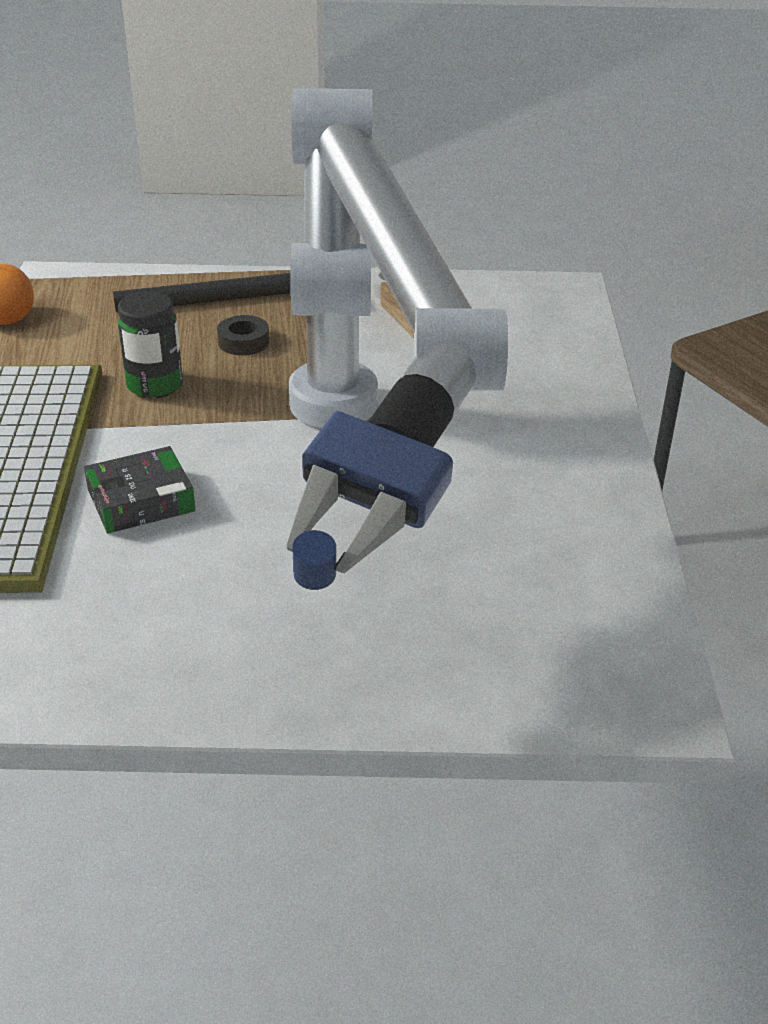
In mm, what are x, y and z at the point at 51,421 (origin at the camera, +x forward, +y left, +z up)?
(1232, 335, 91)

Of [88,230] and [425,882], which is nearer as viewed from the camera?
[425,882]

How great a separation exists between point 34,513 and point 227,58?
2769mm

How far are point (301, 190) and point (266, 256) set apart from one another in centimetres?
42.2

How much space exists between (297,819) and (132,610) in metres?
0.98

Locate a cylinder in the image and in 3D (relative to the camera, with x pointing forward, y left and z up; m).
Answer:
(314, 559), at (0.884, 0.050, -0.034)

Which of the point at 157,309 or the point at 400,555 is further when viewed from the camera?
the point at 157,309

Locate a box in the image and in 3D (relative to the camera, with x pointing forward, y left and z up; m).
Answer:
[139, 489], at (1.125, 0.225, 0.021)

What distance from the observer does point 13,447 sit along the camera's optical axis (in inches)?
47.19

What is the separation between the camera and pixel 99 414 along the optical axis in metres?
1.27

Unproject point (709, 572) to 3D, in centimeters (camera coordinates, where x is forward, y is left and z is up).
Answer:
(241.5, -64.4, -12.0)

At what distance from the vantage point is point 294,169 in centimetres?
374.9

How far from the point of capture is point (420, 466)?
940 mm

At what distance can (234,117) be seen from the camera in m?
3.65

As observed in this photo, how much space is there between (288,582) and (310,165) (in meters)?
0.41

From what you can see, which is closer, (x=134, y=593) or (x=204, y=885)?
(x=134, y=593)

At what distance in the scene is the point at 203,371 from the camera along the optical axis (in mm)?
1343

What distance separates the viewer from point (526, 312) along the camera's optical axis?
1459 millimetres

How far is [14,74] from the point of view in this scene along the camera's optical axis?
15.267ft
